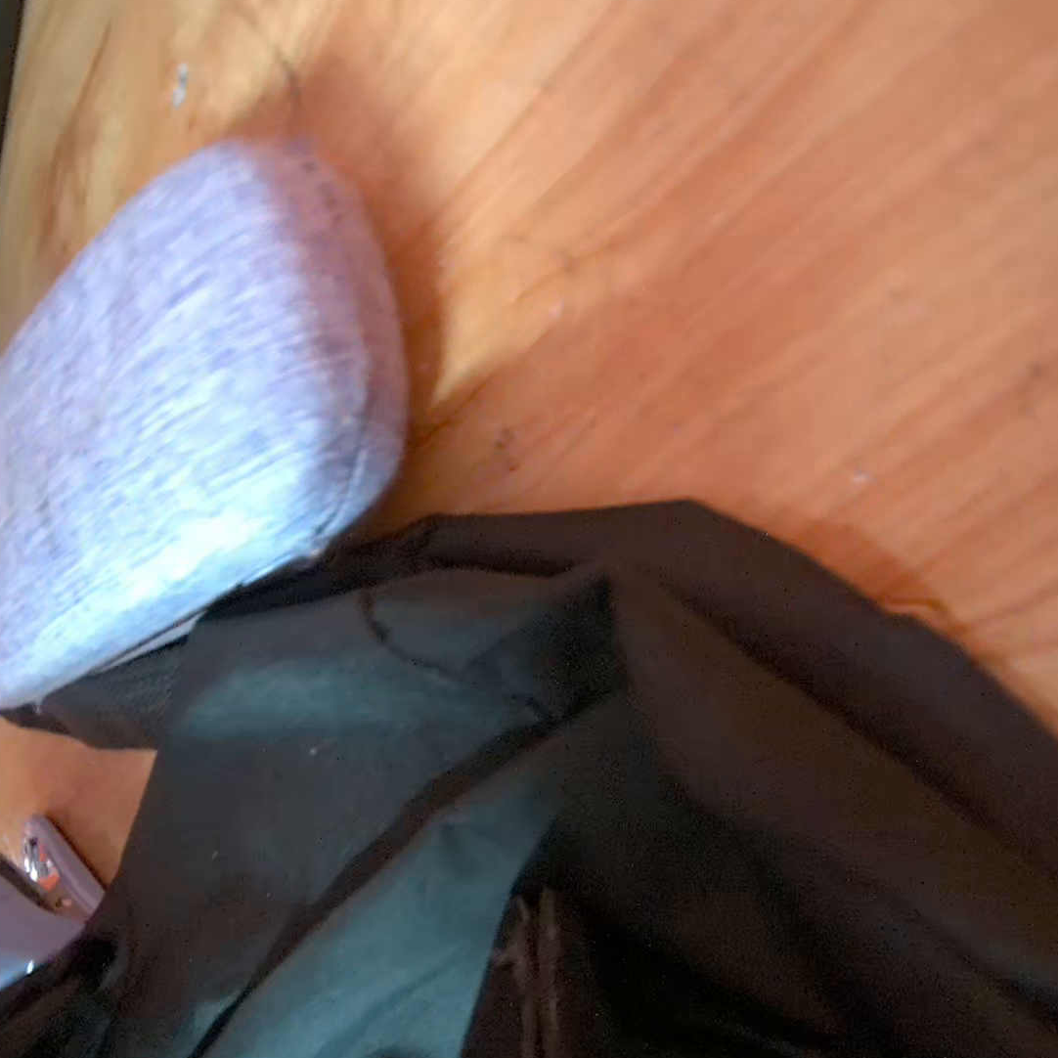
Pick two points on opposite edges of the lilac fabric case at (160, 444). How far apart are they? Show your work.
True span: about 6.1 cm
Endpoints: (64, 273), (239, 585)
Span in the image = sqrt((239 - 64)^2 + (585 - 273)^2) = 358 px
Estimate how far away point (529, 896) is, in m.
0.092
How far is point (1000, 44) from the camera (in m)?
0.065
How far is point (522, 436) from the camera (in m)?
0.102
